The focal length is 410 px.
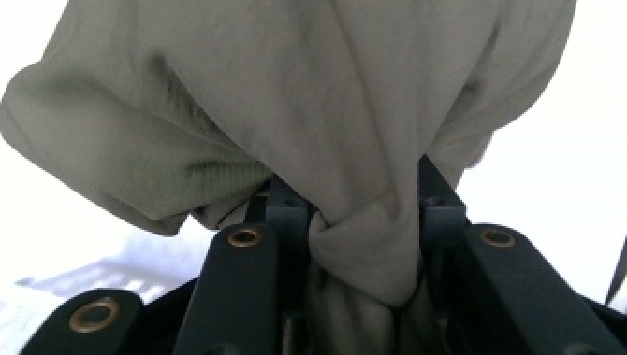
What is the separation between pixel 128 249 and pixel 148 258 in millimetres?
17

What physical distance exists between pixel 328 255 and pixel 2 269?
34.5cm

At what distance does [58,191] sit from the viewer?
0.308m

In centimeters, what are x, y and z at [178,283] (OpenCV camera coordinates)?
(-9.9, 7.8, 30.2)

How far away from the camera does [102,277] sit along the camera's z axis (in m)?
0.299

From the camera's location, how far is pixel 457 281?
0.241 feet

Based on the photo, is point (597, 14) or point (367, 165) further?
point (597, 14)

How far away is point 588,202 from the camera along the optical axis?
0.878 ft

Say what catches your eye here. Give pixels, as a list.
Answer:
- cloth (324, 86)

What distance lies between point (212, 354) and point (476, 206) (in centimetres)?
25.5

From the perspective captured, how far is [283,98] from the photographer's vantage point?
77 mm

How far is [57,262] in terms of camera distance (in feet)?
1.020

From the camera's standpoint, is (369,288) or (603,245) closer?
(369,288)

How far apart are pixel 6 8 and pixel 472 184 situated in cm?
36.7

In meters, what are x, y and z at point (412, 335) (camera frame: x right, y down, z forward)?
(0.019, 0.031, 0.079)

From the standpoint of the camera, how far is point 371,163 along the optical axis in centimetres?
7.7

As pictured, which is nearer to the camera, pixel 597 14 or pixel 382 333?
pixel 382 333

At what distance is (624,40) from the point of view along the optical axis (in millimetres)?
256
